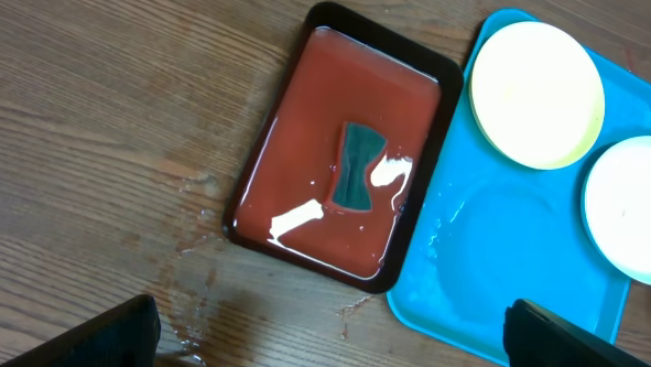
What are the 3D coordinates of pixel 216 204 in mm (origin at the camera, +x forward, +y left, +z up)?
(375, 114, -22)

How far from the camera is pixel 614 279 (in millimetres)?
447

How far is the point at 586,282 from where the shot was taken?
17.37 inches

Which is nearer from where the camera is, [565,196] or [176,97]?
[176,97]

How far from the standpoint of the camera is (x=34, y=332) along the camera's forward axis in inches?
13.22

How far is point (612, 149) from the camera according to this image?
45.1 centimetres

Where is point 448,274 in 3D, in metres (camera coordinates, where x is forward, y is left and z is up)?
(0.412, -0.144, -0.107)

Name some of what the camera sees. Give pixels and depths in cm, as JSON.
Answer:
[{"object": "red tray", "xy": [310, 143], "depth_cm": 39.5}]

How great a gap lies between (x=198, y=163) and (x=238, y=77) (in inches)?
4.05

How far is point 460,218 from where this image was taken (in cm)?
42.2

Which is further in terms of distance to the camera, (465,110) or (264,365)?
(465,110)

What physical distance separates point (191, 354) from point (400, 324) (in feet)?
0.731

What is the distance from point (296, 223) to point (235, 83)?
166 mm

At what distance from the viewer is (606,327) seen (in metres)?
0.435

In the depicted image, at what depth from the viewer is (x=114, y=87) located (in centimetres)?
36.9

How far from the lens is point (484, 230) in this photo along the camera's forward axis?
1.394 feet

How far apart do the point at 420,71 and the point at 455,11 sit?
10.2 cm
